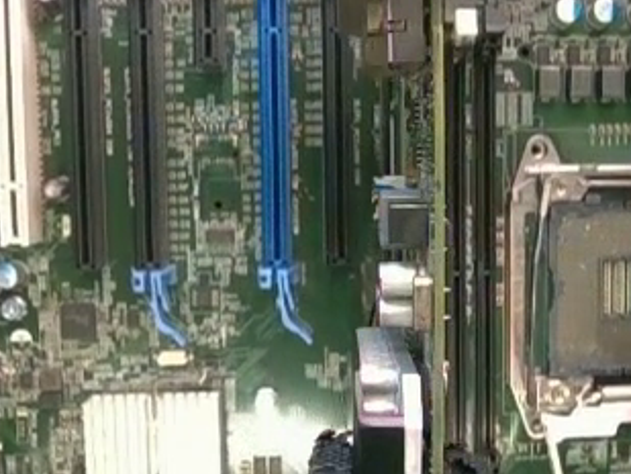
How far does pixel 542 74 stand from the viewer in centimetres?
25.9

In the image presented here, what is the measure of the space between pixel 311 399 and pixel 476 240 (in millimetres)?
77

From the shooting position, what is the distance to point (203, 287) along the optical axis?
0.269 meters

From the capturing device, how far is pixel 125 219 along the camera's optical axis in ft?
0.876

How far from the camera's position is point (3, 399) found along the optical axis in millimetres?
273

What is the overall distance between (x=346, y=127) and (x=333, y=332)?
0.068 metres

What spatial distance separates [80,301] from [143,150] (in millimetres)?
54

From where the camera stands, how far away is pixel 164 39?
10.29 inches

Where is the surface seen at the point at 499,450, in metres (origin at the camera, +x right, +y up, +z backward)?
(0.063, -0.073, -0.273)

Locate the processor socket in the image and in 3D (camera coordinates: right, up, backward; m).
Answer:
(621, 276), at (0.104, -0.013, -0.268)

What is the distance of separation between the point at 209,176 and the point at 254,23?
0.171 ft

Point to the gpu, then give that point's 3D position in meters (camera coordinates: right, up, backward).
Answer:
(395,438), at (0.013, -0.032, -0.129)

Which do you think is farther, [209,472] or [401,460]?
[209,472]

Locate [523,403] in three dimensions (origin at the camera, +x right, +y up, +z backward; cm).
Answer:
(7.1, -5.6, -27.0)

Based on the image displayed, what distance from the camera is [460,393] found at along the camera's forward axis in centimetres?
27.0

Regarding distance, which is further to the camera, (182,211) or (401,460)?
(182,211)

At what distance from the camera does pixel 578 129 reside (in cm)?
26.4

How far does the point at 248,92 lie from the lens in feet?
0.867
